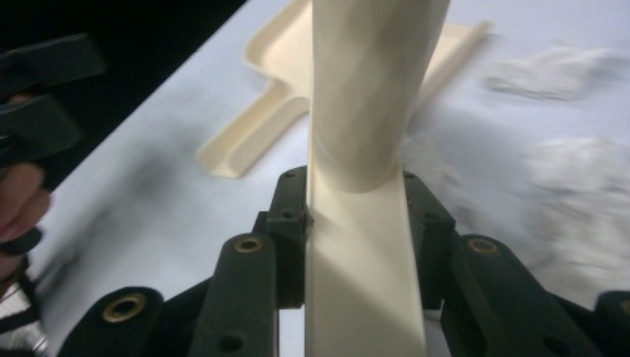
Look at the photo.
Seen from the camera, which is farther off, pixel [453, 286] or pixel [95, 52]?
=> That's pixel [95, 52].
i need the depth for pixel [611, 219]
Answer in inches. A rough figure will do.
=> Its depth is about 5 in.
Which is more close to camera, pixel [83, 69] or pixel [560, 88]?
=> Pixel [560, 88] is in front.
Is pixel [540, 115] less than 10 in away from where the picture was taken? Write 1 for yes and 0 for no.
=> 1
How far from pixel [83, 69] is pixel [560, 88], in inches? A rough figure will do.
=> About 11 in apart.
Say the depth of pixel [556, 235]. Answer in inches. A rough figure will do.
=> About 5 in from the camera.
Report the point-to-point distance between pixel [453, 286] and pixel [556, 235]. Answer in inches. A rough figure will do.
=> Roughly 4 in in a straight line.
